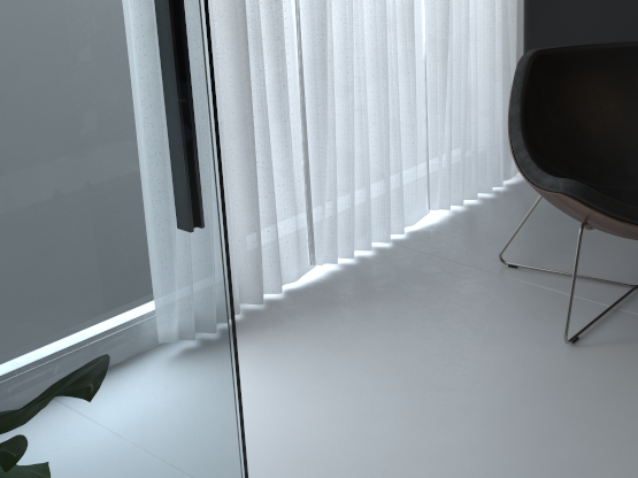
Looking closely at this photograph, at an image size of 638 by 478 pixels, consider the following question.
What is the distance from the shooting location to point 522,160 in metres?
2.88

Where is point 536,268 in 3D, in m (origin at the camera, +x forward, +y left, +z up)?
(3.23, -0.69, -0.09)

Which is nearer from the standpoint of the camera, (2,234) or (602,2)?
(2,234)

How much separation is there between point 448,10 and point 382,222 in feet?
2.50

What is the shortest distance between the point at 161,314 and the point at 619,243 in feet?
7.87

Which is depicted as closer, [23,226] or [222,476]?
[23,226]

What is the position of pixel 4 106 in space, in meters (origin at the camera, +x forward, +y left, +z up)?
(1.11, 0.34, 0.15)

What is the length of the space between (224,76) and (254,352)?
777 mm

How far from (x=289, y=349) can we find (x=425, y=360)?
1.26ft

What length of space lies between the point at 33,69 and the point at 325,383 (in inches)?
65.9

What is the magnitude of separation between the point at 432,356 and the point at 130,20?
5.73ft

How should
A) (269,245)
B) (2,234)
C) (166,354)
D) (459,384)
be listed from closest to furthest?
(2,234) < (166,354) < (459,384) < (269,245)

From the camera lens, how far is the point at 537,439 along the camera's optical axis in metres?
2.37

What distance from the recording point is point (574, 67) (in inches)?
124

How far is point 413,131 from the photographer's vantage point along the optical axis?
11.4 feet

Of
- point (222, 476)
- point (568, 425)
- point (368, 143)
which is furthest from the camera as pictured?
point (368, 143)

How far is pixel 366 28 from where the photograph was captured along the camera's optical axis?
324 centimetres

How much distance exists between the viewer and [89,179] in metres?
1.21

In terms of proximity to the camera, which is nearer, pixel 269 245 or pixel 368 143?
pixel 269 245

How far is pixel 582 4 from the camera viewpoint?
12.0ft

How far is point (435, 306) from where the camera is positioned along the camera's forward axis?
120 inches

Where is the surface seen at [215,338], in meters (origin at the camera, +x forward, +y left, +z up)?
(1.43, 0.14, -0.14)

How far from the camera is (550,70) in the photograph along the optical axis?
3.12m
